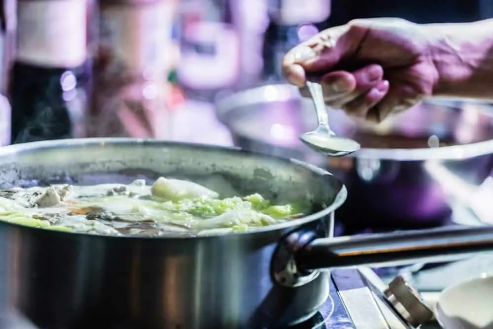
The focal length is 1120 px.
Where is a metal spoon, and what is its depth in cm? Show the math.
Position in the image: (324, 131)
Endpoints: (306, 82), (337, 156)
Span in the image = √((337 − 306)² + (156 − 82)²) = 80 px
True span ≈ 6.5 cm
Distance from the camera = focal length × true span ÷ span in the image = 1120 × 6.5 ÷ 80 = 91.0 cm
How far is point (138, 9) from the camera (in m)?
1.107
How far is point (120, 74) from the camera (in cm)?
112.0
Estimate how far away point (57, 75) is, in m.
1.079
